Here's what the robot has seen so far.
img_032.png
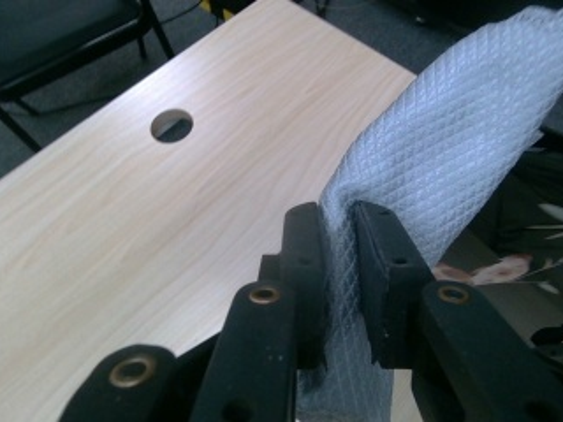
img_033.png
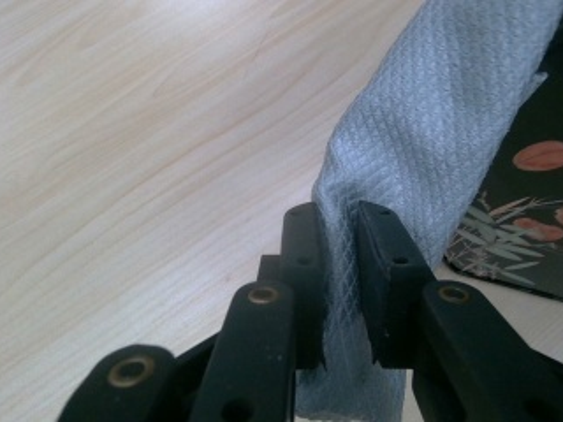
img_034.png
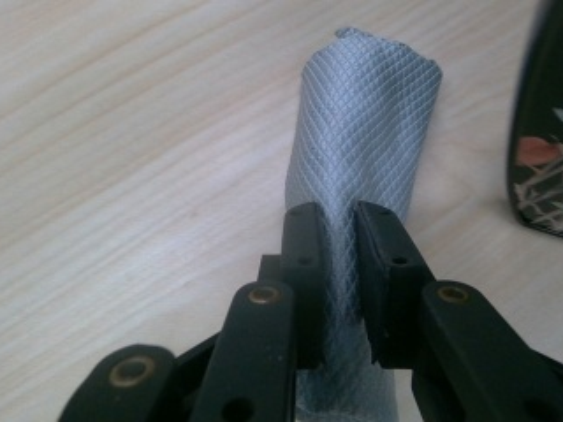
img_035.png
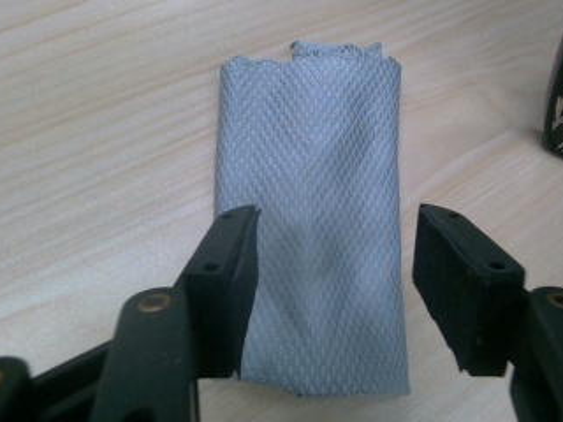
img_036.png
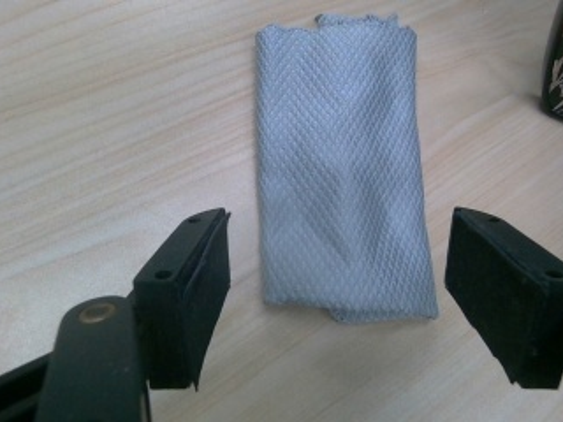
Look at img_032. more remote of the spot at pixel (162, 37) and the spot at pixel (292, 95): spot at pixel (162, 37)
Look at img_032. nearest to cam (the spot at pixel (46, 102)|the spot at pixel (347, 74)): spot at pixel (347, 74)
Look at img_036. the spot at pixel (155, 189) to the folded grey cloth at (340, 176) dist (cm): 7.4
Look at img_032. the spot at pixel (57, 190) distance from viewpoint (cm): 42.1
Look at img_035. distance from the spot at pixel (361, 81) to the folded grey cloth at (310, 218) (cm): 6.4
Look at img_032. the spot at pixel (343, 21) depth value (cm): 156.9
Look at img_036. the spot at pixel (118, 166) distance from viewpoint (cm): 15.7
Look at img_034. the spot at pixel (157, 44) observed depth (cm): 17.1
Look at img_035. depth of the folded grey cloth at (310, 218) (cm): 13.6
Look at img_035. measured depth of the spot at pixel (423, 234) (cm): 9.4
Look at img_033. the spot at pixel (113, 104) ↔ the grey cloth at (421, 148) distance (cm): 23.0
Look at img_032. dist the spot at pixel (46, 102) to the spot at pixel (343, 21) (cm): 117.0
